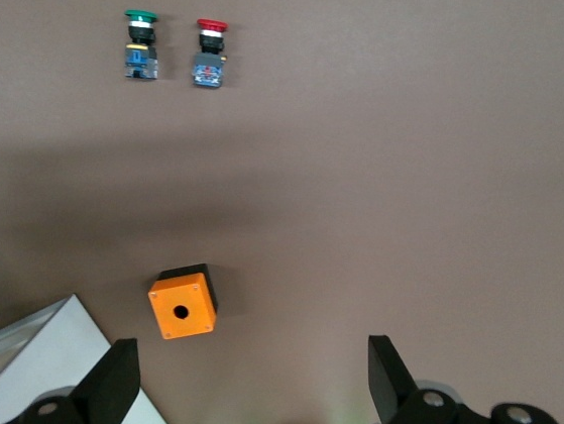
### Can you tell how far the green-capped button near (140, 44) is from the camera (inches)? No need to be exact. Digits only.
18

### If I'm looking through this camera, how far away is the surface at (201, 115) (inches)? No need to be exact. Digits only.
21

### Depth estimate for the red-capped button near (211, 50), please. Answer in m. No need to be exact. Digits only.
0.48

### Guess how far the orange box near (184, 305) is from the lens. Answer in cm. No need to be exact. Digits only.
54

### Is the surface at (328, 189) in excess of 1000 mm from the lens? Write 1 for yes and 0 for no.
0

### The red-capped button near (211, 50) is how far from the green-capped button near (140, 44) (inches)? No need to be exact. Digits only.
3

